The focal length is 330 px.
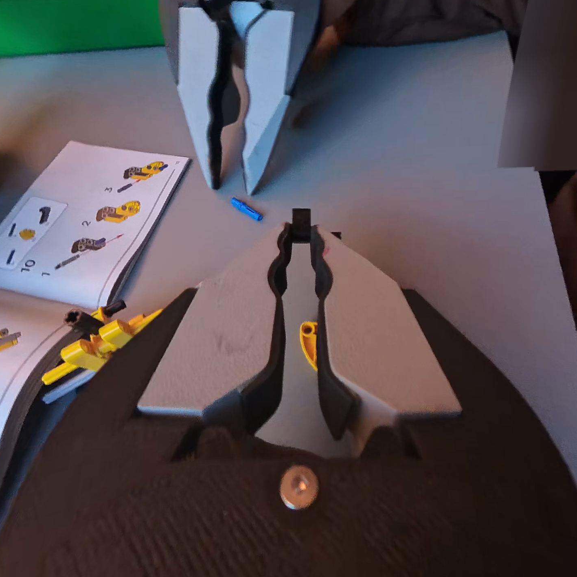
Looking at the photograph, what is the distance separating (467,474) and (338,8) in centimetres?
27.0

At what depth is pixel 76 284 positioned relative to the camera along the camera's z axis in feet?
0.643

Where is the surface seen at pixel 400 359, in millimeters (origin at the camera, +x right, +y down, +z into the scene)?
(26, 15, 75)

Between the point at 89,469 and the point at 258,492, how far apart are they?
0.030 m

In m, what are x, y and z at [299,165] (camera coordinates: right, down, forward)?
(0.009, -0.088, 0.222)

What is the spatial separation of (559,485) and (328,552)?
4.0 centimetres

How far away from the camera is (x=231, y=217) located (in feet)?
0.692

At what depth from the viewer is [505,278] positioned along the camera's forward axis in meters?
0.174

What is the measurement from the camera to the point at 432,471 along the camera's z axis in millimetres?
54

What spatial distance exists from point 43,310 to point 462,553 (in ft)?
0.689

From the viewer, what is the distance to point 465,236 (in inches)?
7.34

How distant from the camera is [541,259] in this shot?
0.175 meters

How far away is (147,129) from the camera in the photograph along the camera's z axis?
0.830 feet

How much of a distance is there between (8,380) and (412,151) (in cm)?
25.7

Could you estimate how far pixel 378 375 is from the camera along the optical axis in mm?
72

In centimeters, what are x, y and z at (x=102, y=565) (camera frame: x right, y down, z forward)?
(-2.4, 3.5, 4.7)

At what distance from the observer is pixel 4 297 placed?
197mm

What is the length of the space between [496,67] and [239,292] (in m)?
0.293
